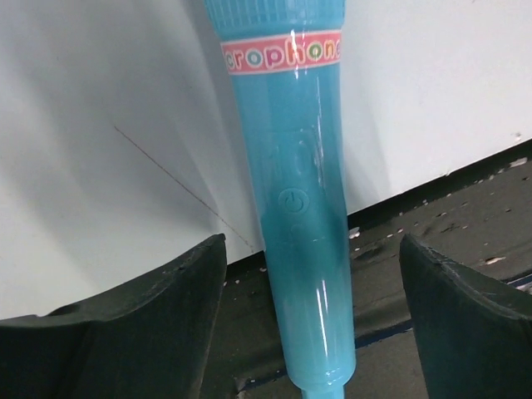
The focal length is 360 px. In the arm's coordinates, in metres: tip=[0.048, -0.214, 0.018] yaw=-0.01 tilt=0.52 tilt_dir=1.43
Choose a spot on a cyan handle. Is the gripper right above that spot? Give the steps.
Cyan handle: pixel (280, 35)
Where the gripper would land: (312, 245)
Offset right in the picture ≈ -0.009 m
Offset up in the picture ≈ 0.078 m
Picture right, in the arm's axes = (cos(yaw), sin(yaw)) = (cos(-0.01), sin(-0.01)) = (1.000, -0.010)
Picture up, in the arm's axes = (-sin(yaw), cos(yaw)) = (0.010, 1.000)
Move = offset right * picture right + offset up * picture up = -0.009 * (1.000, -0.010) + 0.078 * (0.010, 1.000) = (-0.008, 0.078) m
New position = tip + move = (0.048, -0.214) + (-0.008, 0.078) = (0.040, -0.136) m
Length of the move = sqrt((-0.008)^2 + 0.078^2) = 0.078 m
Lined up (within 0.02 m)? 0.078 >= 0.02, so no
